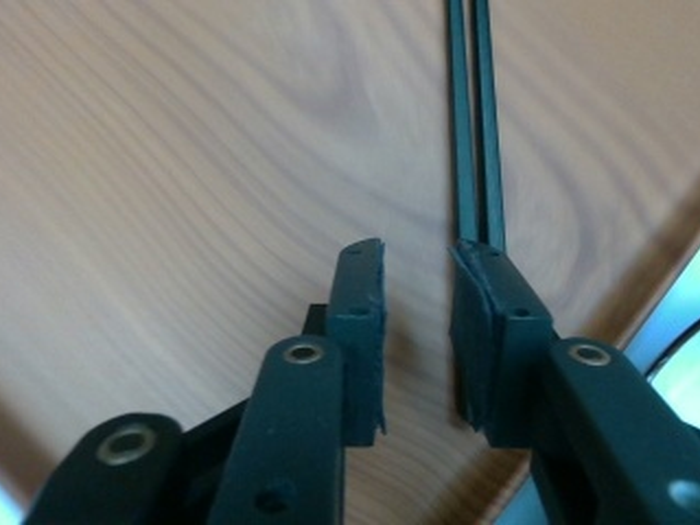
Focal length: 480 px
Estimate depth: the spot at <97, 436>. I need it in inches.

Looks like 2.4 in.

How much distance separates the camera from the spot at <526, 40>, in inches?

Looks like 5.7 in.

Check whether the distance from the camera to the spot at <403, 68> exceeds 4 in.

yes

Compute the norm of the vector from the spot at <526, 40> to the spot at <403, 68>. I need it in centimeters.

Straight line: 4.2 cm.

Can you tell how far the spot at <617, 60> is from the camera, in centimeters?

It's roughly 14.7 cm from the lens.

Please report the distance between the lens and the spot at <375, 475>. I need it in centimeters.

Somewhere near 11.7 cm.

